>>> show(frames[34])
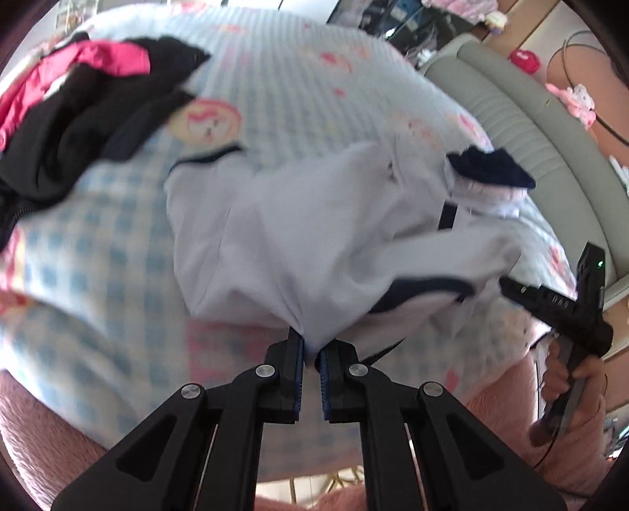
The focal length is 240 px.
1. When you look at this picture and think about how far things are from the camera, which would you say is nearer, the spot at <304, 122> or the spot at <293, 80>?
the spot at <304, 122>
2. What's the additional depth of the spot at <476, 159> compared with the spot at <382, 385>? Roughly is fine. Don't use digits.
thirty-four centimetres
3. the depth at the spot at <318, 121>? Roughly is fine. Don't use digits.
thirty-five centimetres
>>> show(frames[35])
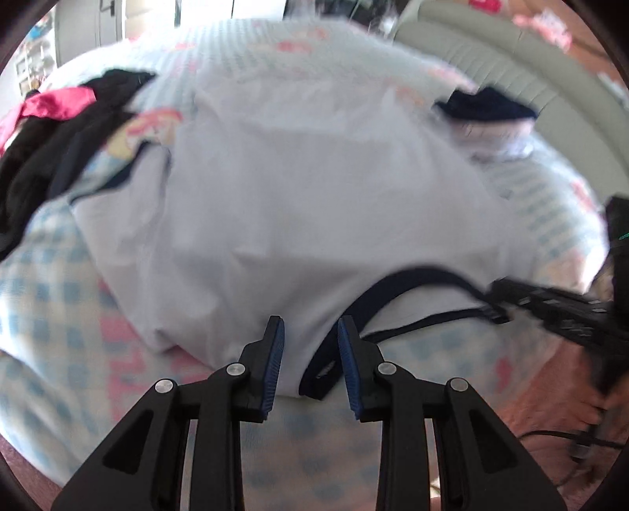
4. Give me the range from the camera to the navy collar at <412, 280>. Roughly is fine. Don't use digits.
sixteen centimetres
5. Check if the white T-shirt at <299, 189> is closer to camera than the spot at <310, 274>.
no
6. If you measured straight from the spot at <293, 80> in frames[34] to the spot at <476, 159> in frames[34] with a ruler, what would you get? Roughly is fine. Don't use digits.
forty-three centimetres
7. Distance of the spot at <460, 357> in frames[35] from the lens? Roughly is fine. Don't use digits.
fourteen centimetres
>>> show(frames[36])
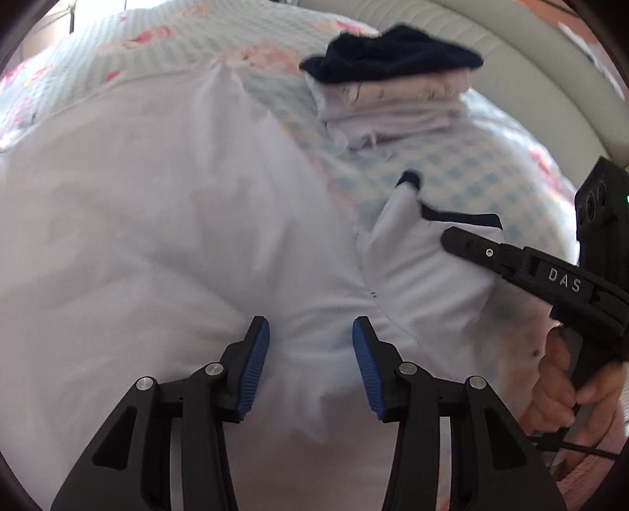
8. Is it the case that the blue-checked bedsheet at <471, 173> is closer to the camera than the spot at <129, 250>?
no
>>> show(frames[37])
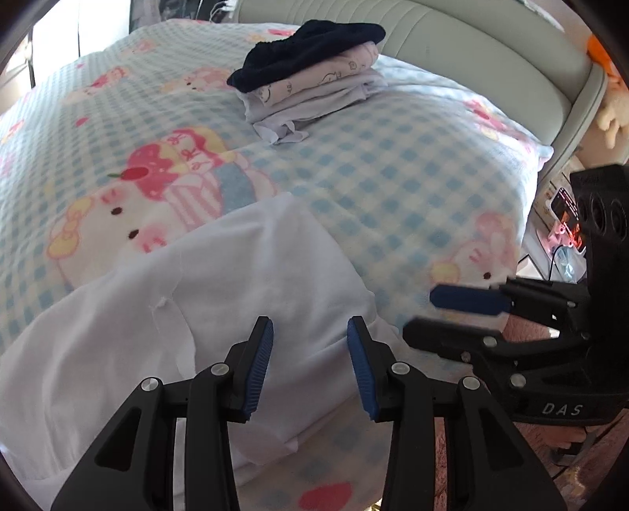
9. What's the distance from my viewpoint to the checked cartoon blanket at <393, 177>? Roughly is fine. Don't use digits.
twenty-two centimetres
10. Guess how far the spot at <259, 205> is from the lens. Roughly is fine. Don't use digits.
seventeen centimetres
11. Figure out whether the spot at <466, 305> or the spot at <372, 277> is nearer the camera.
the spot at <466, 305>
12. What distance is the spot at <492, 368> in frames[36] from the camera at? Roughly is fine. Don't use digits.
thirteen centimetres
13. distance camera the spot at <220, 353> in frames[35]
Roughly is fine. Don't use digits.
eleven centimetres
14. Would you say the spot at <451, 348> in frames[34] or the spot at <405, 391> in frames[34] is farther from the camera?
the spot at <451, 348> in frames[34]
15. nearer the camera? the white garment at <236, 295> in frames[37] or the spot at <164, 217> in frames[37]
the white garment at <236, 295> in frames[37]
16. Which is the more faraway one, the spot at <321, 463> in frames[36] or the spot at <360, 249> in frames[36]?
the spot at <360, 249> in frames[36]
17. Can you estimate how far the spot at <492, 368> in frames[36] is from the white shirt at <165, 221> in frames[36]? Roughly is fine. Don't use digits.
twenty-five centimetres
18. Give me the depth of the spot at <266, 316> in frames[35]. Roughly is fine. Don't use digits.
twelve centimetres
